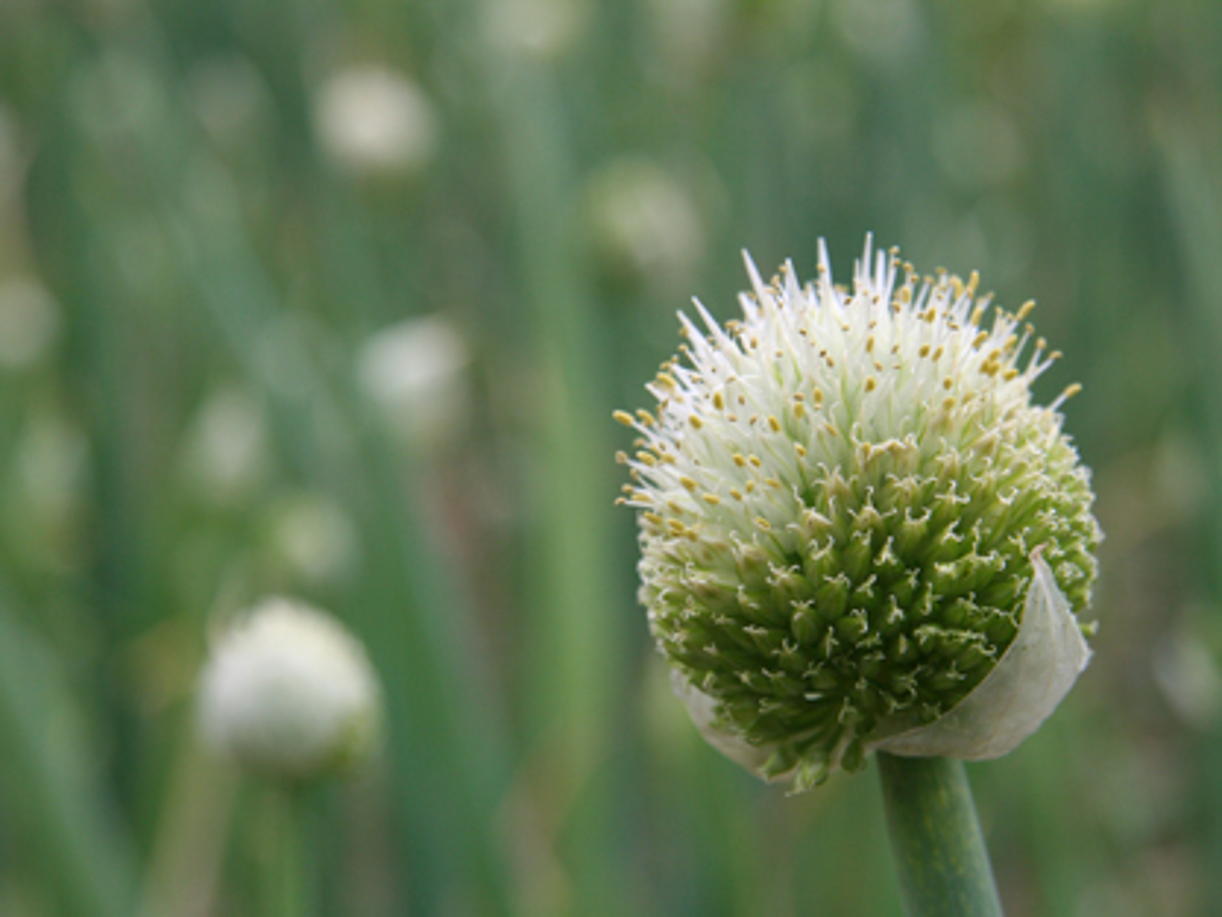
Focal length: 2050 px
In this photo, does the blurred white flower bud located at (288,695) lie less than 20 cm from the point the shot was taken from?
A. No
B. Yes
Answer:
A. No
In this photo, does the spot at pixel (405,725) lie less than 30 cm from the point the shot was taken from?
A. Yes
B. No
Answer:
B. No
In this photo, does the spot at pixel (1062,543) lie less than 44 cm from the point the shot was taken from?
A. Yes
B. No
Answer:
A. Yes
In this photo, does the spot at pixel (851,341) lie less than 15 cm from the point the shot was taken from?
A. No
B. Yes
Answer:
A. No
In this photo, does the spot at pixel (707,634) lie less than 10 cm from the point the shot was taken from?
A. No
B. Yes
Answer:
A. No
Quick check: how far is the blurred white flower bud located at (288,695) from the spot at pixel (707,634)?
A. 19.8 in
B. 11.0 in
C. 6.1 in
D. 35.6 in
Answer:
C. 6.1 in
